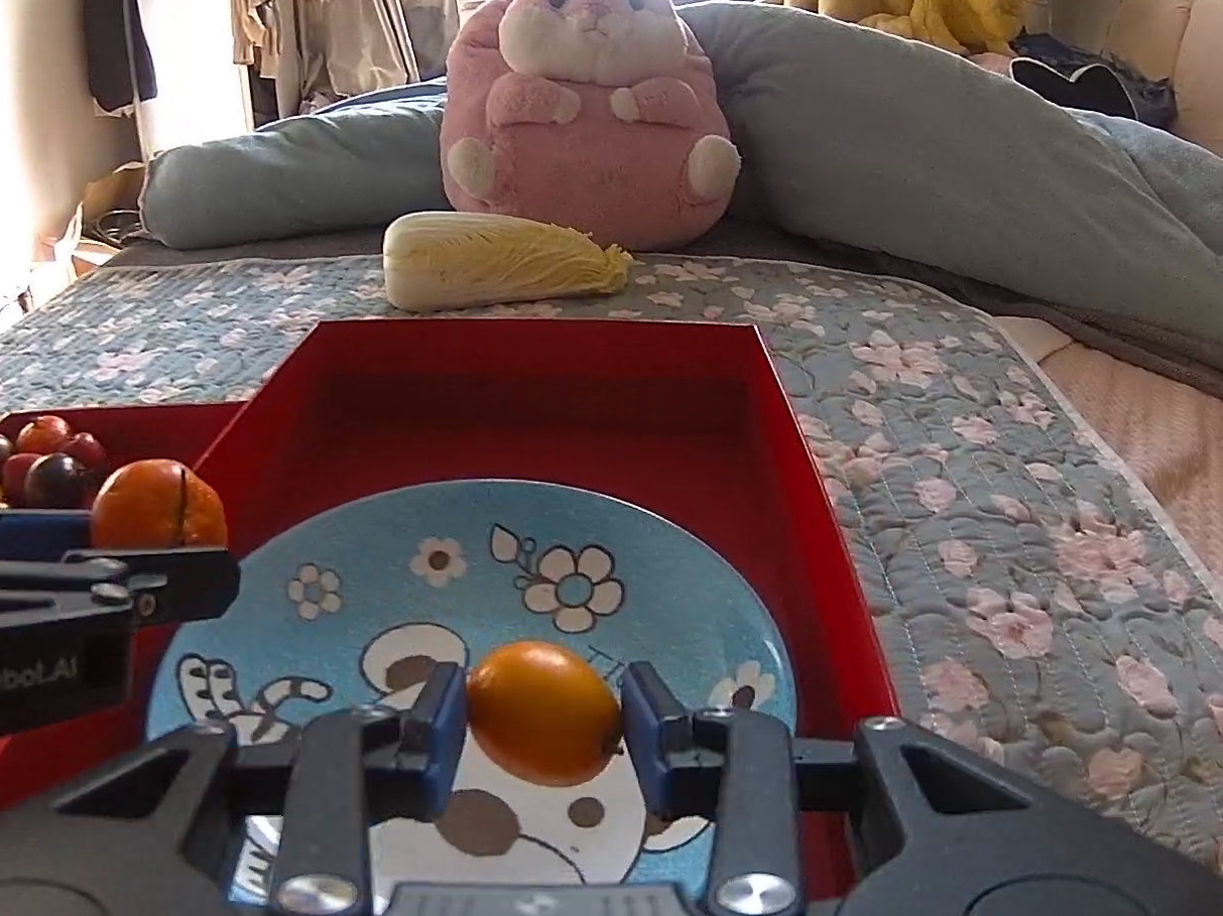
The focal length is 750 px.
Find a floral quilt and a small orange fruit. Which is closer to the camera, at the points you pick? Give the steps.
Floral quilt: at (1051, 625), depth ≈ 26.0 cm
Small orange fruit: at (540, 711), depth ≈ 13.4 cm
Compare the depths: 13.4 < 26.0
Closer to the camera: small orange fruit
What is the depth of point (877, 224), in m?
0.669
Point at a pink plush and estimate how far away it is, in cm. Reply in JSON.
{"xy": [580, 115], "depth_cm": 66.1}
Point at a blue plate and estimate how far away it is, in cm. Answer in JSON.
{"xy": [395, 583], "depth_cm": 29.3}
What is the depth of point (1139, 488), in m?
0.331
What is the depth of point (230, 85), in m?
1.999
